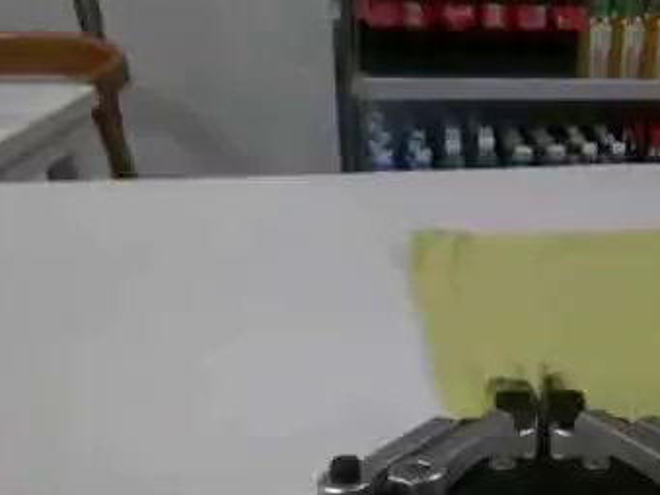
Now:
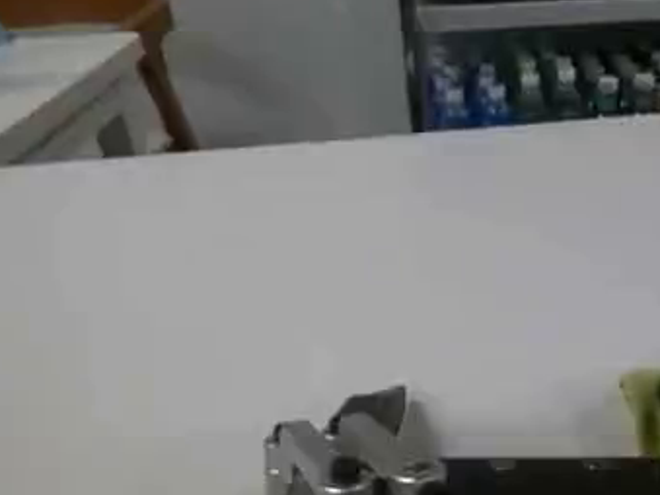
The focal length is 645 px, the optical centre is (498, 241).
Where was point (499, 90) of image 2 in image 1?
[426, 154]
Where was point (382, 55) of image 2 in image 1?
[328, 119]
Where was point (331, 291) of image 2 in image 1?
[220, 273]
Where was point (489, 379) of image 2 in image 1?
[318, 325]
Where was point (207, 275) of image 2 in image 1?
[128, 261]
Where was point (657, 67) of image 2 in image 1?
[569, 140]
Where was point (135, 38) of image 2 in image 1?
[92, 89]
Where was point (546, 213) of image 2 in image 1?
[394, 230]
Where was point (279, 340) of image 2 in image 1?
[175, 300]
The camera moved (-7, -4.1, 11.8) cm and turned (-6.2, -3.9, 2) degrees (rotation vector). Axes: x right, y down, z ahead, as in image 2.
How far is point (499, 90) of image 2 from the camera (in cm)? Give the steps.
Match in image 1: (426, 154)
Lens distortion: small
Without the rotation = (426, 154) rotated by (6.2, 3.9, -2) degrees = (465, 84)
Parallax in x = 465 - 499 = -34 px
Pixels from centre = 465 - 498 = -33 px
Depth = (focal length × move right - pixels from centre × move ahead) / parallax = (645 × (-7) - (-33) × 11.8) / (-34) = (-4515 - (-389.4)) / (-34) = -4125.6 / (-34) = 121.3 cm
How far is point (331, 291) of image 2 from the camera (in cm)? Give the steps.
Match in image 1: (220, 273)
Lens distortion: small
Without the rotation = (220, 273) rotated by (6.2, 3.9, -2) degrees = (271, 212)
Parallax in y = 212 - 291 = -79 px
Pixels from centre = 212 - 241 = -29 px
Depth = (focal length × move down - pixels from centre × move ahead) / parallax = (645 × (-4.1) - (-29) × 11.8) / (-79) = (-2644.5 - (-342.2)) / (-79) = -2302.3 / (-79) = 29.1 cm
